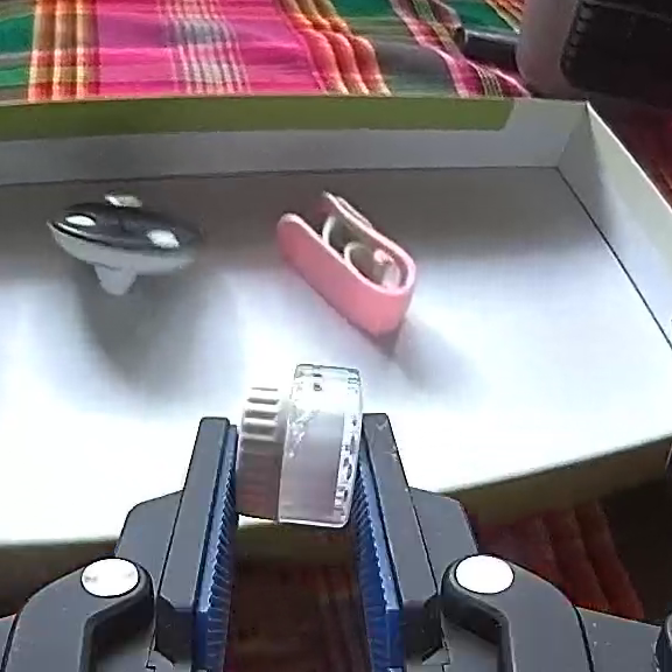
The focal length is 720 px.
(1) Would denying that the silver-and-black rounded gadget is to the left of the white toothed wheel be a mistake?
Solution: yes
(2) Cutting the photo along a vertical line between the silver-and-black rounded gadget and the white toothed wheel, which half, right or left, would the silver-and-black rounded gadget end up in?
Solution: left
(3) For which would a laser rangefinder at the camera measure a longer light flight time: the white toothed wheel or the silver-and-black rounded gadget?
Solution: the silver-and-black rounded gadget
(4) Which of the white toothed wheel or the silver-and-black rounded gadget would a wiper moving upward from the image's bottom border reach sooner?
Solution: the white toothed wheel
